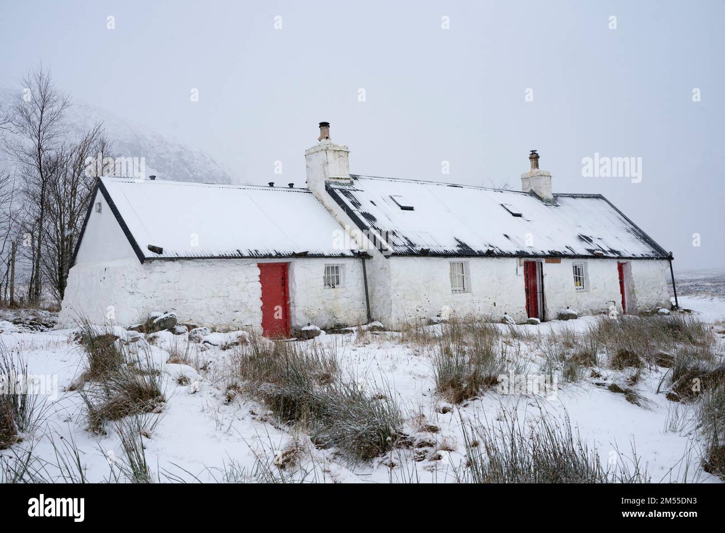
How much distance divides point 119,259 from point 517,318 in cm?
1216

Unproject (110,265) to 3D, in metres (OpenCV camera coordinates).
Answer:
(-6.38, -0.02, 12.99)

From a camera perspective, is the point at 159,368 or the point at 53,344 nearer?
the point at 159,368

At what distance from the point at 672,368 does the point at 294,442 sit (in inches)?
225

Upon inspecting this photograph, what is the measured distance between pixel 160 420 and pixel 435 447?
2.82m

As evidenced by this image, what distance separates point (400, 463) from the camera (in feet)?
14.9

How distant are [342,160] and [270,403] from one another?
43.2ft

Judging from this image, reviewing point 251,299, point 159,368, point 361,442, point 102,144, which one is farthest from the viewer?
point 102,144

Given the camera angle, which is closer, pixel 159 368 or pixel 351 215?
pixel 159 368

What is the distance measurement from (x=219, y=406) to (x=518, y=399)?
370 cm

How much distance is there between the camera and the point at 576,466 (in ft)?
13.6

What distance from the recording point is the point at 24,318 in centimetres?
1744

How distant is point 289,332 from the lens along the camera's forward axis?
1427 centimetres

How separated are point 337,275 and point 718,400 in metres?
10.7

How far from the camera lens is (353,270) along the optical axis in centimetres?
1538

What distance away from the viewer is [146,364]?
21.1 feet

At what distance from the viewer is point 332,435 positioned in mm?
5160

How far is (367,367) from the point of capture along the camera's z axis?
7945mm

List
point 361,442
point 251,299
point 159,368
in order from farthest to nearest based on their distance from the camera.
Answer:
1. point 251,299
2. point 159,368
3. point 361,442

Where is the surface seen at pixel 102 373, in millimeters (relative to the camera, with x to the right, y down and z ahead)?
(-3129, 1291, 6168)

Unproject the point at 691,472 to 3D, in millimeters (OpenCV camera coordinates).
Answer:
(3040, 1902, 4734)

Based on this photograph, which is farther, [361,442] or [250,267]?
[250,267]

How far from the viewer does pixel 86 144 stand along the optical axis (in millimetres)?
24250
